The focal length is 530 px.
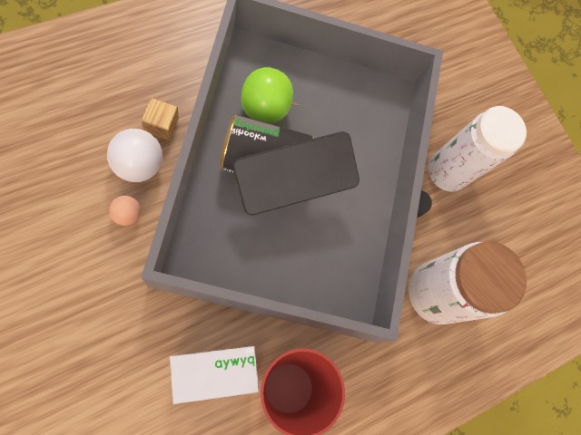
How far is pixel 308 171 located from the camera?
0.648 meters

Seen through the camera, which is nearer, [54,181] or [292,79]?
[54,181]

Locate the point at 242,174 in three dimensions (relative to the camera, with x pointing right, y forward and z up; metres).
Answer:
(-0.057, 0.635, 0.052)

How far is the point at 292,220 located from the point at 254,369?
0.217 m

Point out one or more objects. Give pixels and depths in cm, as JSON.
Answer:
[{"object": "jar", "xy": [468, 284], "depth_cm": 56.9}, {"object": "ball", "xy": [134, 155], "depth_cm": 63.2}, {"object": "cup", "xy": [302, 392], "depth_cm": 65.1}, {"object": "phone", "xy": [296, 173], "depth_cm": 64.6}]

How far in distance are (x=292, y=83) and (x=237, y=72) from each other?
80mm

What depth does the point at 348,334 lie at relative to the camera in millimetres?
670

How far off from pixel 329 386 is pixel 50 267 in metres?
0.363

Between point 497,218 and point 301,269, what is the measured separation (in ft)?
0.979

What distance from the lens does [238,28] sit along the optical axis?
767 millimetres

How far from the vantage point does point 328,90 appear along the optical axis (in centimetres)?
76.7

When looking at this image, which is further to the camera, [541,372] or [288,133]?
[541,372]

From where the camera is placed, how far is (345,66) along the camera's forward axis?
0.782 meters

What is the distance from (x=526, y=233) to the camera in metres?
0.762

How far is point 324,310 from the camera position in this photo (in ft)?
2.240

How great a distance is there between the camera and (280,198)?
64.8cm

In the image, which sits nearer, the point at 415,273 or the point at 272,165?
the point at 272,165

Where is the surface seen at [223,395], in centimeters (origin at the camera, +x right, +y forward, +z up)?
(-6.9, 55.1, -18.5)
